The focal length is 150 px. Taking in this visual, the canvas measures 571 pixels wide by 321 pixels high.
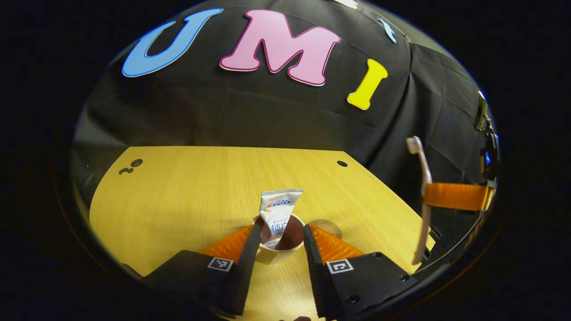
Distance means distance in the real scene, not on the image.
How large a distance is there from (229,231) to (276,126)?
41.8 cm

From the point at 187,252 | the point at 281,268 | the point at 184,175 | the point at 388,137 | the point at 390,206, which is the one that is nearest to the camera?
the point at 187,252

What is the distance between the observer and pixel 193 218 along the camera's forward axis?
23.1 centimetres

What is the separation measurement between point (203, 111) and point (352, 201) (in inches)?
22.28

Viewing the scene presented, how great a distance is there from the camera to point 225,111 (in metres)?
0.397

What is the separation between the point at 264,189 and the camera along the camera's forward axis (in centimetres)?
37.3

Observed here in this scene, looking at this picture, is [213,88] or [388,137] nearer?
[213,88]

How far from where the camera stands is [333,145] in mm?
677

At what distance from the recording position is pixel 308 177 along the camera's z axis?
46.6cm

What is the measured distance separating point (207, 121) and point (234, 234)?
42.4cm

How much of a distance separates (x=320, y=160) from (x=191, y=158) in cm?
50.4

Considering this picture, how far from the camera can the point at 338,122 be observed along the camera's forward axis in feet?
1.895

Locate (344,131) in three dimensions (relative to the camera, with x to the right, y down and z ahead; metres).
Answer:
(0.282, -0.174, 0.625)

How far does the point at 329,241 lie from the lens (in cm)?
10.5

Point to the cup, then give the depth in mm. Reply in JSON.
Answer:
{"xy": [279, 253], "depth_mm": 144}

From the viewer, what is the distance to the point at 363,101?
52.0 centimetres

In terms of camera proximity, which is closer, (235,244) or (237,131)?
(235,244)

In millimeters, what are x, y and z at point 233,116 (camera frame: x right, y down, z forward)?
(-167, -177, 422)
